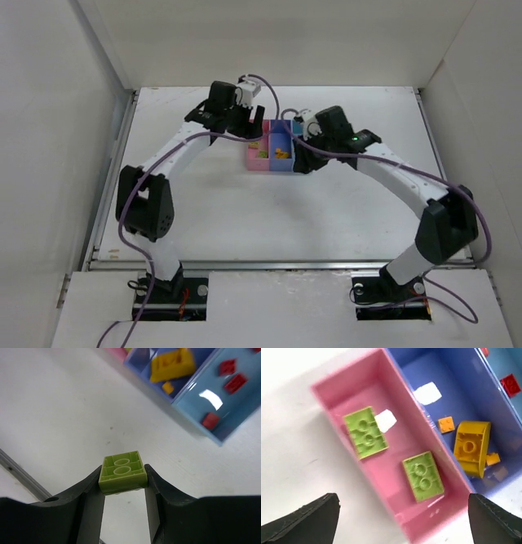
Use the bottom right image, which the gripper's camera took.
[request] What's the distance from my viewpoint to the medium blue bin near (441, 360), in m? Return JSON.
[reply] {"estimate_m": 0.315}
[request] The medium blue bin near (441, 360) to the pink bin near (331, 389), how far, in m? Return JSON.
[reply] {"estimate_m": 0.133}
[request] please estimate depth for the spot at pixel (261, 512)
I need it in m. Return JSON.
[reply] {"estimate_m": 0.295}
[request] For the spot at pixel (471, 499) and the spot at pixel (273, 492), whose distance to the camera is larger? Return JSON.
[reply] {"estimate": "spot at pixel (273, 492)"}
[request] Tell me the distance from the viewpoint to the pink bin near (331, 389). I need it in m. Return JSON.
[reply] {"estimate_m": 0.262}
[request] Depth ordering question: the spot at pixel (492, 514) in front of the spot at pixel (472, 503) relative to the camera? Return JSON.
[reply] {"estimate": true}
